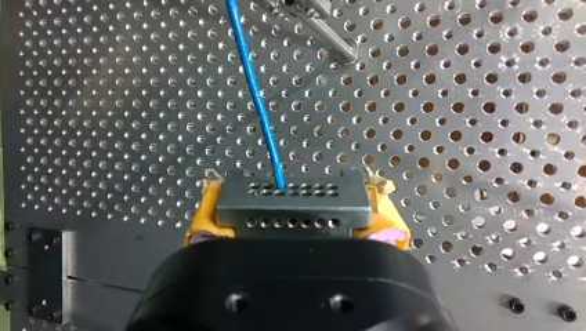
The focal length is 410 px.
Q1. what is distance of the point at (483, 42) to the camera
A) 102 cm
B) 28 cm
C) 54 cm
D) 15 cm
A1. B

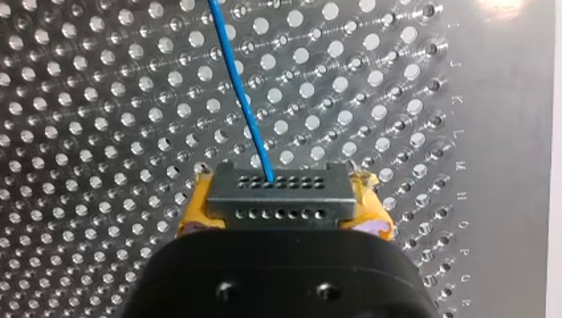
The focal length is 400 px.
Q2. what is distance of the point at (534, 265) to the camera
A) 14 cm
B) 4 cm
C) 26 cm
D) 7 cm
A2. C

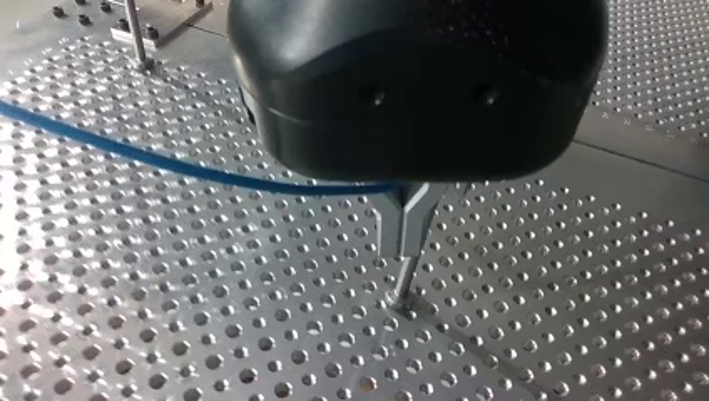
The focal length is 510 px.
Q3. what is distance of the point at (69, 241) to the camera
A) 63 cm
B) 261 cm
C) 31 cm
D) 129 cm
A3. C

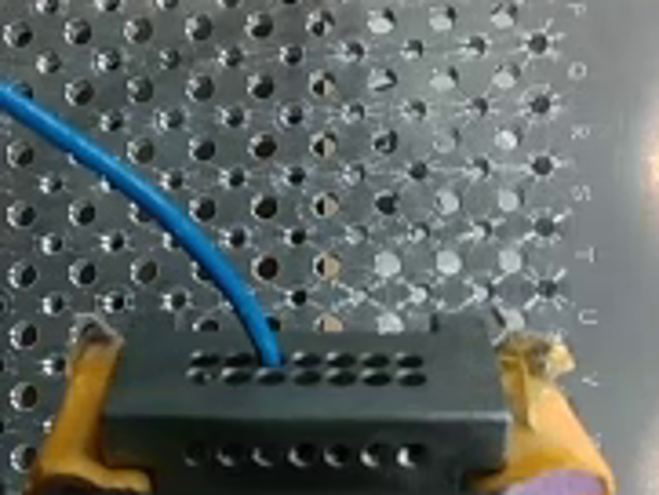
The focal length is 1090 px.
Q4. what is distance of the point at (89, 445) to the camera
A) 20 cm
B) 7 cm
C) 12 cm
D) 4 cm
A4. C

